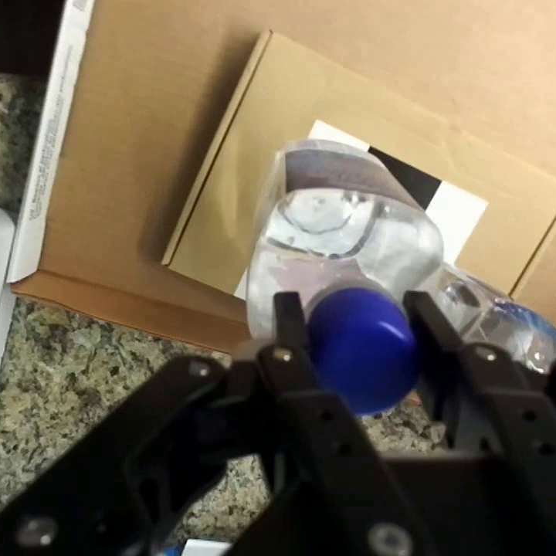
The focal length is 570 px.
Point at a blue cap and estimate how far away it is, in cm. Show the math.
Pixel: (361, 337)
Opposite edges: (356, 288), (371, 413)
Apparent size = √((371 - 356)² + (413 - 288)²) = 126 px
Physical size ≈ 3.4 cm
Distance from the camera = focal length × physical size / apparent size = 570 × 3.4 / 126 = 15.4 cm
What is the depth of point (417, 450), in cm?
45.3
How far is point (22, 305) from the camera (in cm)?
40.7
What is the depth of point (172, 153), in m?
0.380
